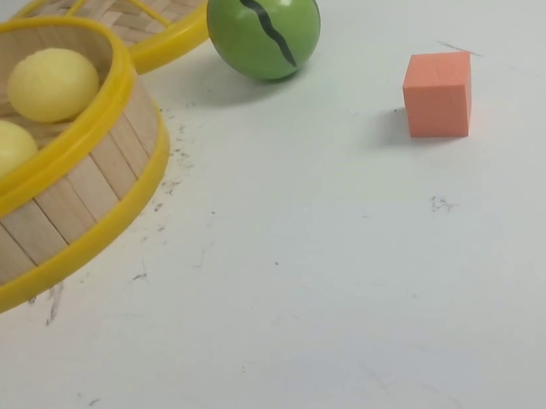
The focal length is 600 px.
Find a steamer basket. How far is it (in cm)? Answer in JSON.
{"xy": [14, 237], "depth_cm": 30.0}
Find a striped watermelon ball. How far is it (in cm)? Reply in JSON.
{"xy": [263, 16], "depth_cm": 36.8}
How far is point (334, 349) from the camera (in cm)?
26.1
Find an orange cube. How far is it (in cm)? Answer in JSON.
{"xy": [437, 82], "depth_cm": 32.2}
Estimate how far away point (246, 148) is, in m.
0.374
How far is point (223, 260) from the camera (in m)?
0.312
